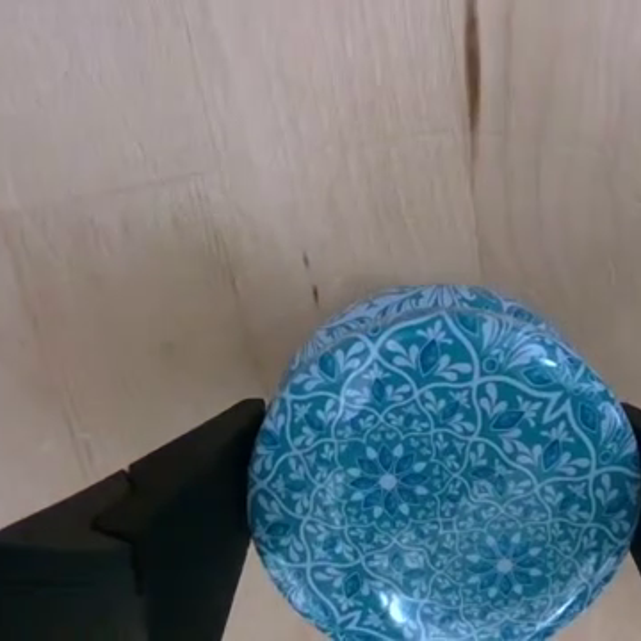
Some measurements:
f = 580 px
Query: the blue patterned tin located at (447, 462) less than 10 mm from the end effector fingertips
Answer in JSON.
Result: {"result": false}
